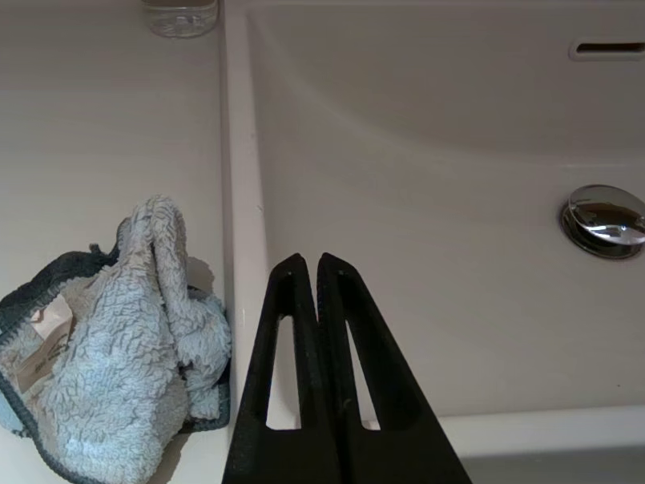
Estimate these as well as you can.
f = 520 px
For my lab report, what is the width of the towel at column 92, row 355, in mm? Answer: 116mm, roughly.
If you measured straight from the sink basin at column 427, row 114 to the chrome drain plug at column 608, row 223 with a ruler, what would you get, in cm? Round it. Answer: Somewhere around 16cm.
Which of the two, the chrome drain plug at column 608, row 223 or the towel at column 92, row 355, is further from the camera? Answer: The chrome drain plug is further away.
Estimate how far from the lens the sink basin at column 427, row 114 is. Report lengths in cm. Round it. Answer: About 44cm.
